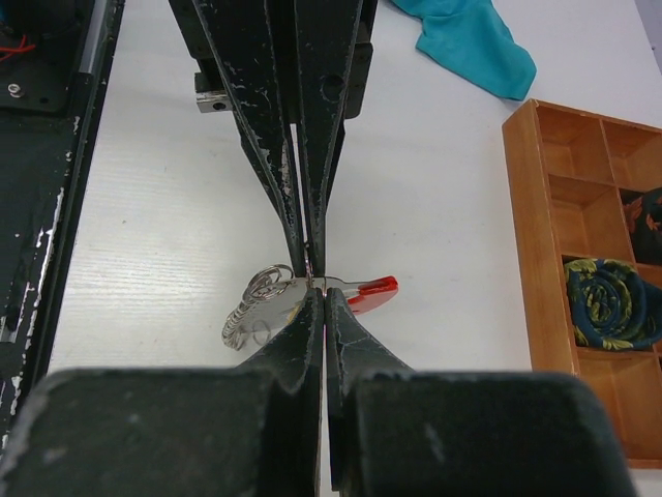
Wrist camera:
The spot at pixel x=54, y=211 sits 31.0 cm from the camera.
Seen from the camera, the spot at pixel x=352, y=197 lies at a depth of 38.0 cm.
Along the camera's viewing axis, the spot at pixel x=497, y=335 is 36.9 cm out.
